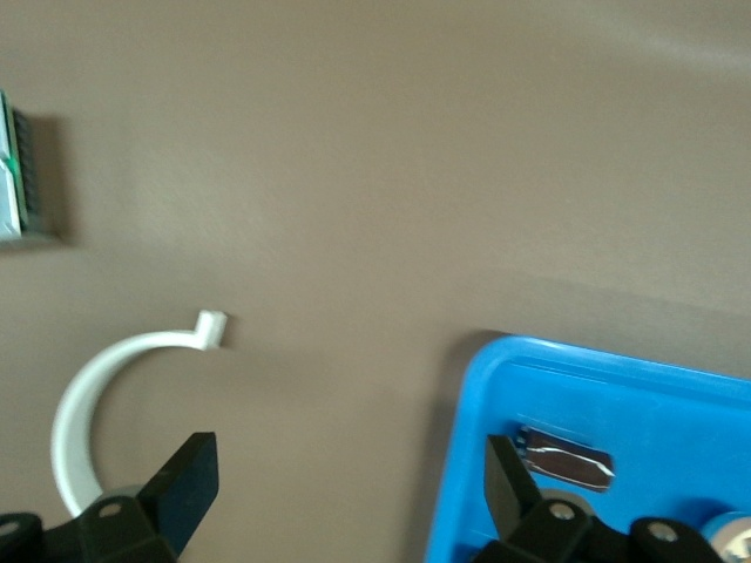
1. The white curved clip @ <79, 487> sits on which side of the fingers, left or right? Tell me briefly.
The answer is left.
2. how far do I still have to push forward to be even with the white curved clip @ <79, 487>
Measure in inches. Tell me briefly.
Roughly 5.8 inches ahead of the tips.
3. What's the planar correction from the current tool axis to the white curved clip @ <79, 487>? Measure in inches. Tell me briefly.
Move 8.0 inches left and 3.7 inches down.
